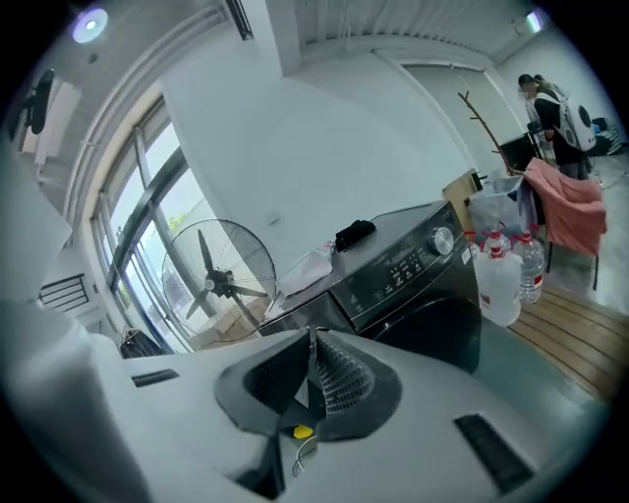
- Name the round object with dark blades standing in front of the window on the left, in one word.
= Fan
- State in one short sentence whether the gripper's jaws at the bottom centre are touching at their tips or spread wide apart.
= The jaws are touching or nearly touching at their tips.
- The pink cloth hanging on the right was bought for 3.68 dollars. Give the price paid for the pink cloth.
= 3.68 dollars
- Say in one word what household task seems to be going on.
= Laundry
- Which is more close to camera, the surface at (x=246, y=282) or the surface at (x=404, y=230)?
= surface at (x=404, y=230)
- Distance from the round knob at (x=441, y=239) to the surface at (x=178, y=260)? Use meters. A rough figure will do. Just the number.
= 1.25
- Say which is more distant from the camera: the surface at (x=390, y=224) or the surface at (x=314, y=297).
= surface at (x=390, y=224)
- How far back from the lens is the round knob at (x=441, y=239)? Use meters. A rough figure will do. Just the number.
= 0.28
